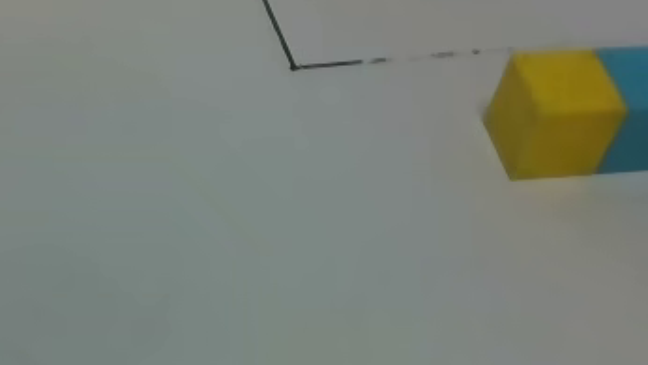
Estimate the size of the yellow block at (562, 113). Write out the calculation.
Physical size ≈ 6.0 cm
Edge pixels: (485, 117), (626, 111)
Size in the image = sqrt((626 - 485)^2 + (117 - 111)^2) = 141 px
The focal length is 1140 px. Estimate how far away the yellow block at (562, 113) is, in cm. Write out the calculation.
Depth = focal length * physical size / size in the image = 1140 * 6.0 / 141 = 48.5 cm
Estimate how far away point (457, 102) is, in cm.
53.1
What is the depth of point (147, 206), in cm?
47.7
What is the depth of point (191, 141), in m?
0.50
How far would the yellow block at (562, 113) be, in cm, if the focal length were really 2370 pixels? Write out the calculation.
Depth = focal length * physical size / size in the image = 2370 * 6.0 / 141 = 100.9 cm
